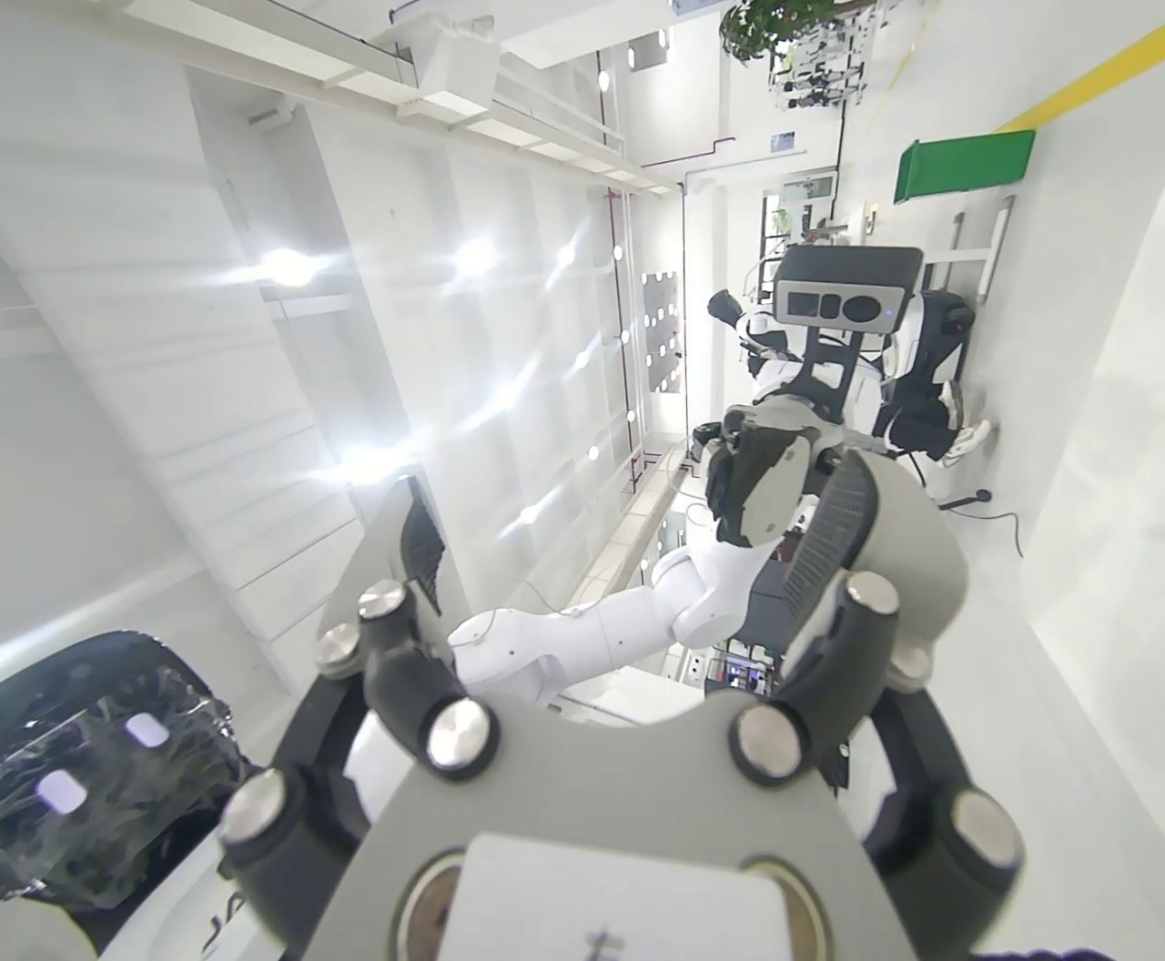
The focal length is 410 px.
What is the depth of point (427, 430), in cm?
551.9
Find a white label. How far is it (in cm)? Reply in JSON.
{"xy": [528, 899], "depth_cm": 4.5}
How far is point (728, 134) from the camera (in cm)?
679.6
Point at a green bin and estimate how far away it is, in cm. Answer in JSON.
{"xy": [993, 158], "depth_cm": 183.1}
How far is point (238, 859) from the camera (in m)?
0.056
